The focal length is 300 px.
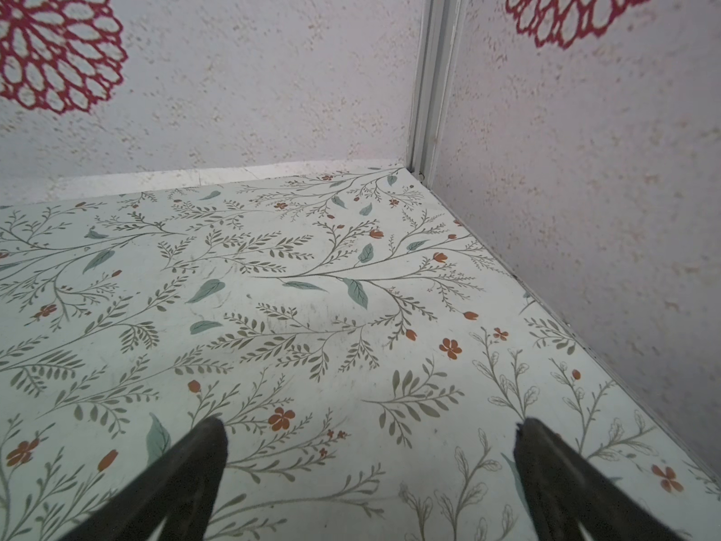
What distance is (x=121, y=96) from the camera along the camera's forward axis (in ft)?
1.21

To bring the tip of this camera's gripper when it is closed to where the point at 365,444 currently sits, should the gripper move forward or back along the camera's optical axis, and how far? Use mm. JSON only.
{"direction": "forward", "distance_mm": 86}

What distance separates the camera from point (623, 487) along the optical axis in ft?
0.54

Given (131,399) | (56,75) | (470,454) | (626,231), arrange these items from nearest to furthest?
1. (470,454)
2. (131,399)
3. (626,231)
4. (56,75)

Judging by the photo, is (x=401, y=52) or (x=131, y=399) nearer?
(x=131, y=399)

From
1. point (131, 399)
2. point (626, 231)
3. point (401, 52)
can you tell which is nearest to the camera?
point (131, 399)

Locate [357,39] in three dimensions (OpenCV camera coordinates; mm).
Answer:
(-3, -292, 401)

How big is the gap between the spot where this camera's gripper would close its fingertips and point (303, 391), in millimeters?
119

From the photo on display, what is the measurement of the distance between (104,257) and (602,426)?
0.43m

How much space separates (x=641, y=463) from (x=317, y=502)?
0.622 ft

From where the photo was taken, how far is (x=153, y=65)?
0.36 metres

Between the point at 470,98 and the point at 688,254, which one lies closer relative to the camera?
the point at 688,254

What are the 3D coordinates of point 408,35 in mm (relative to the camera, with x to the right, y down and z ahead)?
(69, -310, 415)

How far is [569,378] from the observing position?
21.3 cm

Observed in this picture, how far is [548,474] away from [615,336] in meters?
0.27

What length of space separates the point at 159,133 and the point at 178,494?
44.8 cm

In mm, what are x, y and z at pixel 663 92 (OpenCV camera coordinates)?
(217, -120, 204)

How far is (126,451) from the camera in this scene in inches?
7.02

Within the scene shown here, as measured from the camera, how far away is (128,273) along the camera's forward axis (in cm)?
28.2

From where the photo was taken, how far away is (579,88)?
0.26m

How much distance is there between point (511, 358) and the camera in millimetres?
225

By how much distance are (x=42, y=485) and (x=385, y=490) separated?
0.18 m

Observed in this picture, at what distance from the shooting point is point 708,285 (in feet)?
0.66

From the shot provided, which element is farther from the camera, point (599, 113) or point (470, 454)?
point (599, 113)

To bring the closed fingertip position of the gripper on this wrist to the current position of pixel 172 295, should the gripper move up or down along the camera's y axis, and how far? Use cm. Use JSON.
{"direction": "up", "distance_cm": 2.8}

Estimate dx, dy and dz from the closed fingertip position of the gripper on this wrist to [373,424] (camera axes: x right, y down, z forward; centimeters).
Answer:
(0.5, 4.1, 9.5)

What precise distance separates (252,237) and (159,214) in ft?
0.40
